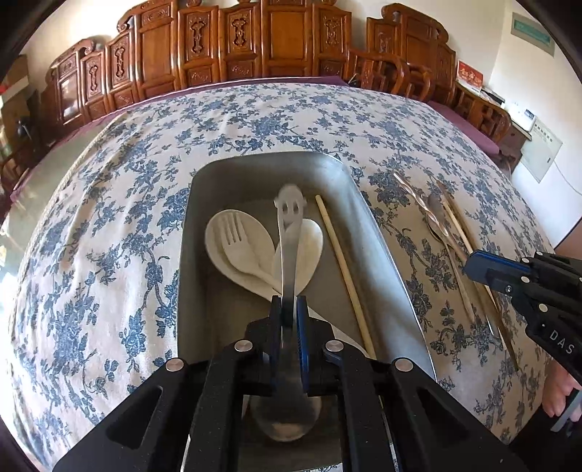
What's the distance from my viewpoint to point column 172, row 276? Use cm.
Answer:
About 16.7 cm
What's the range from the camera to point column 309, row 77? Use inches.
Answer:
About 36.3 in
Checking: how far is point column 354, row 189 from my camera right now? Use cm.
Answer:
About 15.8 cm
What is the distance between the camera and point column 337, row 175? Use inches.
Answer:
About 7.1 in
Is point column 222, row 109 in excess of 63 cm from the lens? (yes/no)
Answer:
No
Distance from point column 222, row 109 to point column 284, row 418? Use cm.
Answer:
About 47.4 cm
